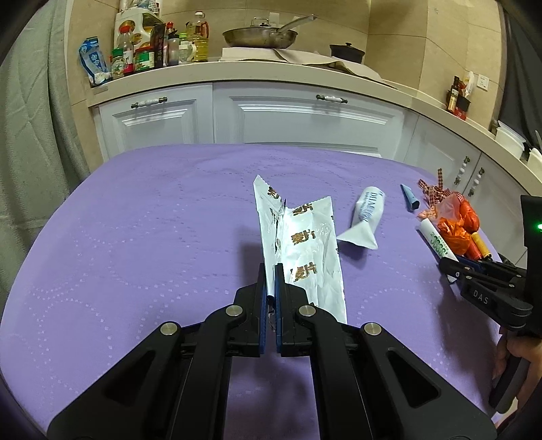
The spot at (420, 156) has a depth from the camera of 70.9 cm.
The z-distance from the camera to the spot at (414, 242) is 22.4 cm.
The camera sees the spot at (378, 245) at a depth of 21.7 cm.
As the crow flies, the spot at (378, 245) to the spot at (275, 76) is 57.2 cm.
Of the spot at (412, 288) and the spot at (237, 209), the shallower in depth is the spot at (412, 288).
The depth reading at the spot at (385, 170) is 36.8 cm.
